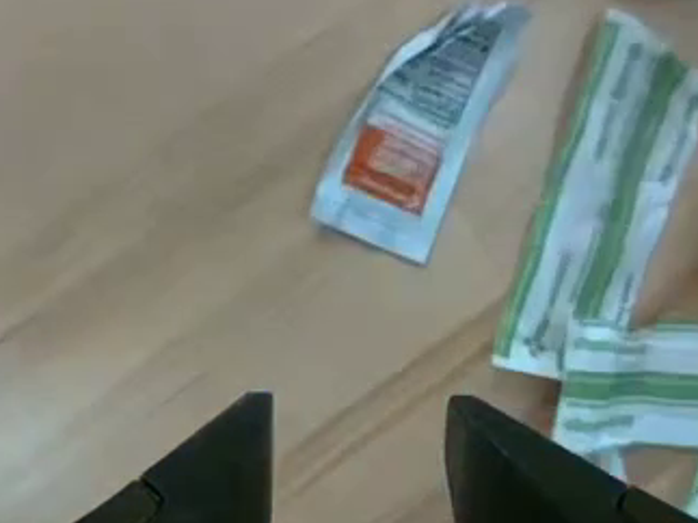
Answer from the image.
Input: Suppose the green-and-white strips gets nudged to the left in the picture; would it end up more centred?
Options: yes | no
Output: yes
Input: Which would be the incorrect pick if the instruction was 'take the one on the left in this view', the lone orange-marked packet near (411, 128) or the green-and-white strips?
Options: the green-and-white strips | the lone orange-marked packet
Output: the green-and-white strips
